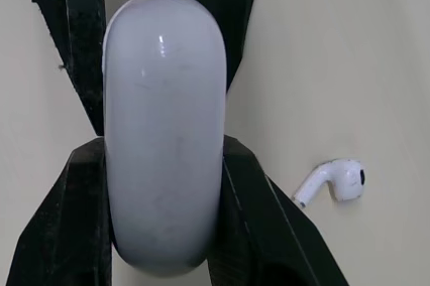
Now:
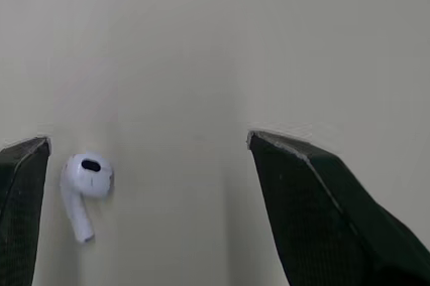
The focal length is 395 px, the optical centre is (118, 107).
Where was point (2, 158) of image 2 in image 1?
on the gripper
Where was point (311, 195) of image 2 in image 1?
on the gripper
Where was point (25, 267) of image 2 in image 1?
on the gripper
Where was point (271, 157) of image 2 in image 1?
on the gripper
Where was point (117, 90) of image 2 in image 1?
out of view
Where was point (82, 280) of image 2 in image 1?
out of view
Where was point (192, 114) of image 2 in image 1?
out of view
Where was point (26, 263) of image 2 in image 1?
on the gripper
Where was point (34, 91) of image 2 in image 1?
out of view
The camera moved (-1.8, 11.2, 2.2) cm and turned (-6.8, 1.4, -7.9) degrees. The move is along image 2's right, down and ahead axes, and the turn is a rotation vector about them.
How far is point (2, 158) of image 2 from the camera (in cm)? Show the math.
In image 1: it moves with the camera, so can't triangulate
Depth ≈ 8.1 cm
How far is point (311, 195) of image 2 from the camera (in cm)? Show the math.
In image 1: it moves with the camera, so can't triangulate
Depth ≈ 7.2 cm
